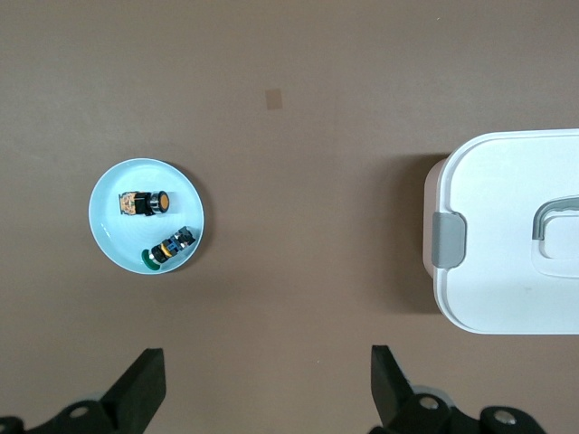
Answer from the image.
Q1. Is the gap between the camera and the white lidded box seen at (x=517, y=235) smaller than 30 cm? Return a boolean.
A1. false

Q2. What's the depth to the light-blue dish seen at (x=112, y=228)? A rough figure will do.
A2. 57 cm

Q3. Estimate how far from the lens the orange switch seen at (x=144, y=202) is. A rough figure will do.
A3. 53 cm

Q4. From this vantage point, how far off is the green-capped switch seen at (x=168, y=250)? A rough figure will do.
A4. 54 cm

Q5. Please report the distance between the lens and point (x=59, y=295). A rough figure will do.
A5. 60 cm

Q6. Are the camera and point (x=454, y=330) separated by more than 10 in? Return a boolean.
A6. true

